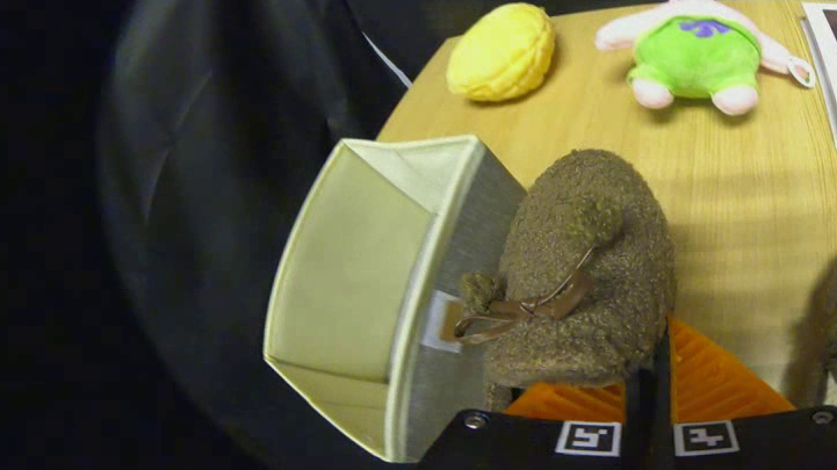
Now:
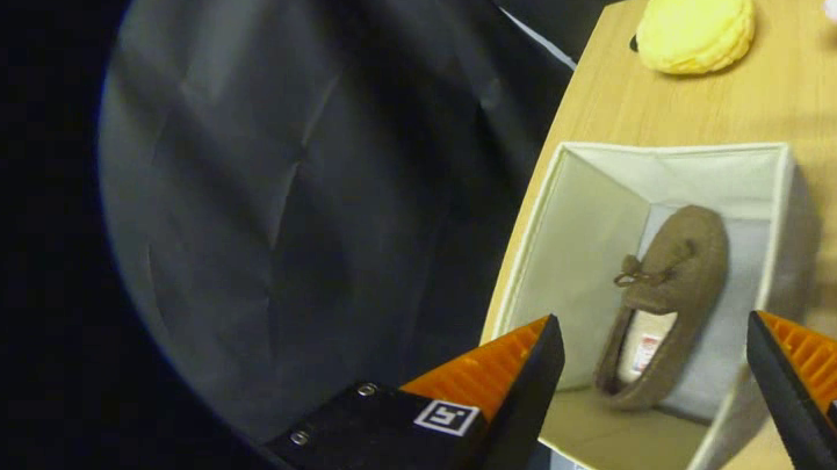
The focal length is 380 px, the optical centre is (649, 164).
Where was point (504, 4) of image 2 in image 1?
[365, 28]
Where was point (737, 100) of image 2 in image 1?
[523, 125]
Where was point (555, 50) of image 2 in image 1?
[405, 79]
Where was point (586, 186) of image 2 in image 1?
[361, 182]
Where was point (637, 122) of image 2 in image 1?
hidden
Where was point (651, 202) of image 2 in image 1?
[428, 209]
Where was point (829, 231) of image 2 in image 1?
hidden
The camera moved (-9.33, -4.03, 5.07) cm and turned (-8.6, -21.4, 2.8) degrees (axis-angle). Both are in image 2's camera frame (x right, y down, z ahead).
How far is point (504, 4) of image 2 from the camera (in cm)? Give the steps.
Same point in image 1: (365, 28)
Lens distortion: too large to triangulate
Depth by eye ≈ 83.5 cm
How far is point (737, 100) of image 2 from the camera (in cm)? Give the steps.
Same point in image 1: (523, 125)
Lens distortion: too large to triangulate
Depth by eye ≈ 43.7 cm
